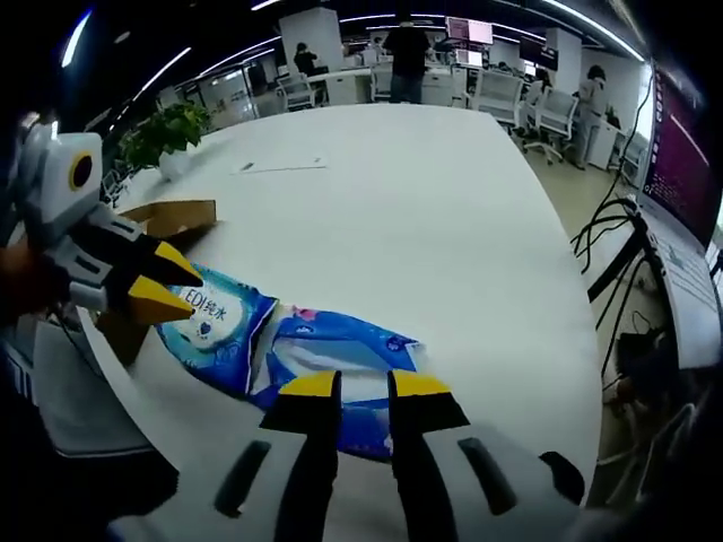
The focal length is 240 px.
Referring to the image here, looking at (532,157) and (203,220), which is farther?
(532,157)

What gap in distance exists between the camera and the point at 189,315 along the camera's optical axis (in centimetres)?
12.4

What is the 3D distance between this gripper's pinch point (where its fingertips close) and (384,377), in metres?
0.028

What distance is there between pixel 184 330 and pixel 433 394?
26.2cm

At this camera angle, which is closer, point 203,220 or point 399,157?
point 203,220

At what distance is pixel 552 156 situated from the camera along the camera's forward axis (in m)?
1.926

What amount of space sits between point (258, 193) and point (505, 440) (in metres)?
0.537

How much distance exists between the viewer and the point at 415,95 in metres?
2.136

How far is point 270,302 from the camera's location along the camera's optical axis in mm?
218

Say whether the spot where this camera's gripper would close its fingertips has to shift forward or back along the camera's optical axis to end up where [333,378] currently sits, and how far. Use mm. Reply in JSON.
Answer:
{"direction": "back", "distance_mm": 32}

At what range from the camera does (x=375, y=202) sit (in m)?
0.358

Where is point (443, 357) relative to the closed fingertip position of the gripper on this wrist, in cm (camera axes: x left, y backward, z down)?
(-6.4, -7.3, 2.9)

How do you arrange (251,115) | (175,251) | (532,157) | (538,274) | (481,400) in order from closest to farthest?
(175,251)
(481,400)
(538,274)
(532,157)
(251,115)

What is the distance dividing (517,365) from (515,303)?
0.072 meters

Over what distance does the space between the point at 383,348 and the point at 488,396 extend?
0.114m

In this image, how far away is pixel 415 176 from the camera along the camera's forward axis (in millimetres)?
398

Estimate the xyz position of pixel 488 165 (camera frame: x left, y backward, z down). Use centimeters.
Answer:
(-26.4, -41.5, -21.3)

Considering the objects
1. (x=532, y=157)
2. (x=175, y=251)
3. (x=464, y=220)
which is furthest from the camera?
(x=532, y=157)

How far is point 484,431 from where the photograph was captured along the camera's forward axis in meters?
0.149

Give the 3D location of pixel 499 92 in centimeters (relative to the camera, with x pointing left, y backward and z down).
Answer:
(-133.7, -154.6, -170.3)

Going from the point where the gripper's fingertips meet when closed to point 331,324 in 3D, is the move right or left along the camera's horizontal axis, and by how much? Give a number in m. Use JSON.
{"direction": "left", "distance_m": 0.036}

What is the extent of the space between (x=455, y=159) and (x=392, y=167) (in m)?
0.141

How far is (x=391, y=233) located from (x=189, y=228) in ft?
1.071

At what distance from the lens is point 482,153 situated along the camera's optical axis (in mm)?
454

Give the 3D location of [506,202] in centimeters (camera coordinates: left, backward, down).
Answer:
(-23.9, -33.2, -10.7)

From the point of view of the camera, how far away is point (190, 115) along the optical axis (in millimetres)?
561

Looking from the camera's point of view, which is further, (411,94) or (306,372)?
(411,94)
